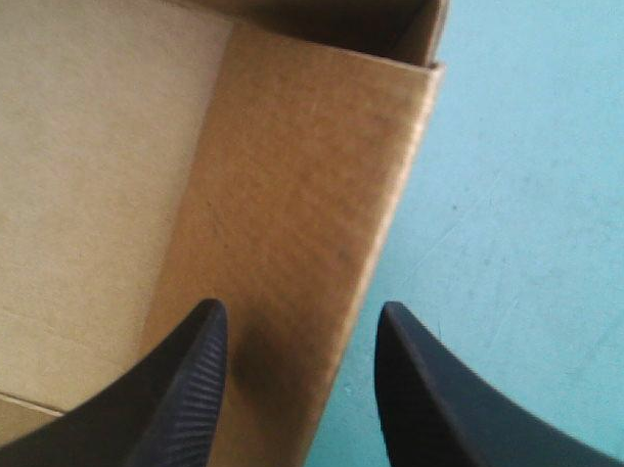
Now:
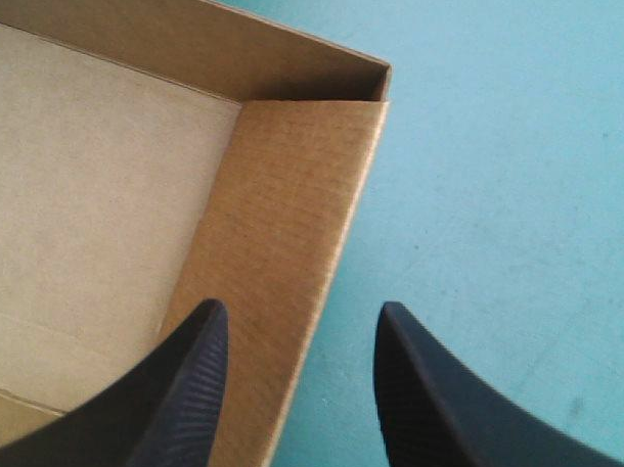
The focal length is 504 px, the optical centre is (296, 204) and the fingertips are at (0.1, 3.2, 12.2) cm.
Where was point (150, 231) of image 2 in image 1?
[120, 198]
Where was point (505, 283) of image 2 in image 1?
[562, 250]
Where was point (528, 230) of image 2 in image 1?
[590, 185]
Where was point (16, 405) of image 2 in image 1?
out of view
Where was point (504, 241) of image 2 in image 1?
[561, 199]
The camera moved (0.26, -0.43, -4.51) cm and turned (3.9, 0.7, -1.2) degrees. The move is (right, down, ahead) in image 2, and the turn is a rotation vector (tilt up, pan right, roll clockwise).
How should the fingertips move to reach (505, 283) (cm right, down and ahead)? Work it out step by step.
In image 1: (562, 250)
Lens distortion: small
Without the rotation = (562, 250) rotated by (-3.9, -0.7, 1.2) degrees = (555, 290)
Parallax in x = 555 - 505 = 50 px
Pixels from centre = 555 - 296 = 259 px
Depth = (focal length * move right - pixels from centre * move ahead) / parallax = (504 * 0.26 - 259 * (-4.51)) / 50 = (131.04 - (-1168.09)) / 50 = 1299.13 / 50 = 26.0 cm
Right of the camera = (x - centre x) * depth / focal length = (505 - 296) * 26.0 / 504 = 10.8 cm
Down from the camera = (y - centre y) * depth / focal length = (283 - 204) * 26.0 / 504 = 4.1 cm
From the fingertips = (right, down, depth) - fingertips = (10.8, 4.1, 26.0) - (0.1, 3.2, 12.2) = (10.7, 0.9, 13.8) cm
Is that point where the fingertips would close? no
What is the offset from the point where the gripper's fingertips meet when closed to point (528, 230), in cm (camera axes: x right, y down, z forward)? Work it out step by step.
In image 1: (590, 185)
Lens distortion: small
Without the rotation = (590, 185) rotated by (-3.9, -0.7, 1.2) degrees = (582, 225)
Parallax in x = 582 - 528 = 54 px
Pixels from centre = 582 - 296 = 286 px
Depth = (focal length * move right - pixels from centre * move ahead) / parallax = (504 * 0.26 - 286 * (-4.51)) / 54 = (131.04 - (-1289.86)) / 54 = 1420.9 / 54 = 26.3 cm
Right of the camera = (x - centre x) * depth / focal length = (528 - 296) * 26.3 / 504 = 12.1 cm
Down from the camera = (y - centre y) * depth / focal length = (230 - 204) * 26.3 / 504 = 1.4 cm
From the fingertips = (right, down, depth) - fingertips = (12.1, 1.4, 26.3) - (0.1, 3.2, 12.2) = (12.0, -1.8, 14.1) cm
Is that point where the fingertips would close? no
